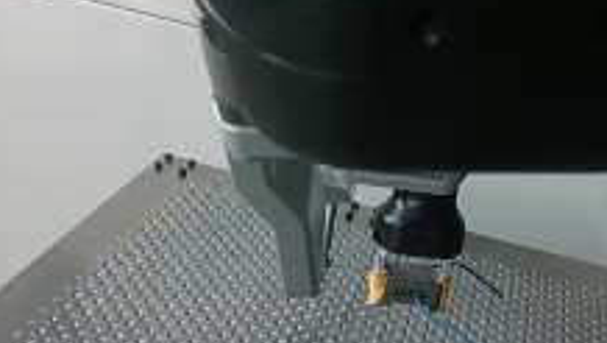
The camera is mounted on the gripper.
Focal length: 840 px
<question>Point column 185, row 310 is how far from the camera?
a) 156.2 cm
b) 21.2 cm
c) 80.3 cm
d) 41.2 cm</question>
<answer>c</answer>
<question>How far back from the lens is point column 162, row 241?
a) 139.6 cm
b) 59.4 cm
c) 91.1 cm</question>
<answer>c</answer>
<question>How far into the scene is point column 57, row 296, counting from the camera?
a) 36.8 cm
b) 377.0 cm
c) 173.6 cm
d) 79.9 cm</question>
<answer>d</answer>
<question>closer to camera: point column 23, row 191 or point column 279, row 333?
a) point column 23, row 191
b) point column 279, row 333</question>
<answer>b</answer>
